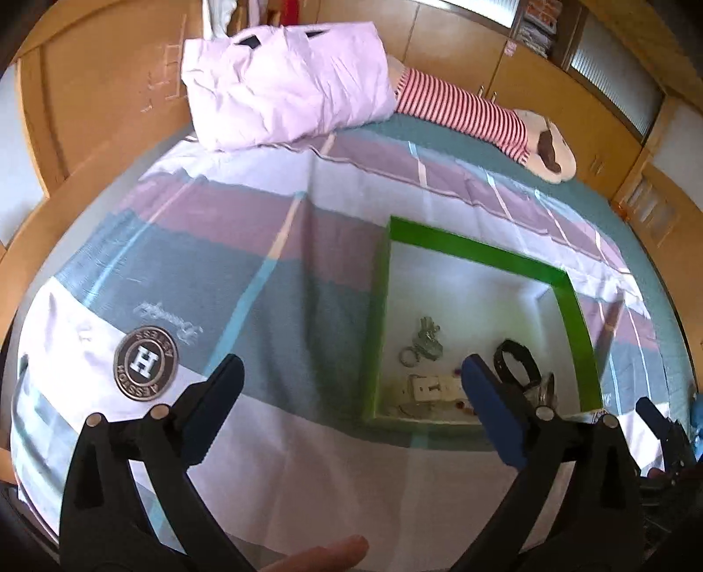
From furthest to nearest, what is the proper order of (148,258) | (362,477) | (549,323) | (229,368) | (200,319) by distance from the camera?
(549,323)
(148,258)
(200,319)
(362,477)
(229,368)

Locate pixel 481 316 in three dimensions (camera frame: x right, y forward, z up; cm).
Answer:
(16.5, 31.4, -4.6)

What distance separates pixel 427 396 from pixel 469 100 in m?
0.974

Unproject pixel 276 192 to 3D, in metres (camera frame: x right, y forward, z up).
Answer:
(-0.115, 0.389, 0.134)

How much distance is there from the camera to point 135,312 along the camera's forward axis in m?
0.228

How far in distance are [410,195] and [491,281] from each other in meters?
0.211

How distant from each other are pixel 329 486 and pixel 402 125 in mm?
828

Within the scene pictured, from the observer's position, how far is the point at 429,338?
0.911 feet

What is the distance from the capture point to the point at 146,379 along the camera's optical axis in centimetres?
19.3

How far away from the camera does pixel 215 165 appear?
409mm

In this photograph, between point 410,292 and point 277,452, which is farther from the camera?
point 410,292

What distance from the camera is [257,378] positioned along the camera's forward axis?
0.223 m

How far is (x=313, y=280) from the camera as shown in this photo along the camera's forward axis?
30.1cm

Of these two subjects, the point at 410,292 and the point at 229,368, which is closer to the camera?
the point at 229,368

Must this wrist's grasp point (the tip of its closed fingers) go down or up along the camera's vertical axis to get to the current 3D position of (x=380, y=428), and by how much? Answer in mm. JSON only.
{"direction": "down", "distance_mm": 88}

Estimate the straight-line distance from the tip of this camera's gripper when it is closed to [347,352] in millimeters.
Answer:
132

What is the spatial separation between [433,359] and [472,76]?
115.1 centimetres

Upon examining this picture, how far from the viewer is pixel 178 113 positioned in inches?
16.04

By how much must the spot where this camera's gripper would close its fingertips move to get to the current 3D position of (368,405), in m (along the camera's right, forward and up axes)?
(0.013, 0.051, -0.056)

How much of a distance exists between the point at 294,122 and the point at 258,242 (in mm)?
304

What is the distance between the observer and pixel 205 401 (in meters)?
0.074

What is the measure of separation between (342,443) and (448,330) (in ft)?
0.564

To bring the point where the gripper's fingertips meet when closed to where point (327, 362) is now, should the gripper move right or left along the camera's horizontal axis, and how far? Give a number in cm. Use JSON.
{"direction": "left", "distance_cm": 2.3}

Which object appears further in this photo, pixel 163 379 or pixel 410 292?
pixel 410 292

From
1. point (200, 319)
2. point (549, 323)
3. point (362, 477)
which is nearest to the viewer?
point (362, 477)

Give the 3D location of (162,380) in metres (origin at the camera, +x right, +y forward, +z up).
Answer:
(-0.179, 0.198, -0.095)

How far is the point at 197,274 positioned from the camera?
276 mm
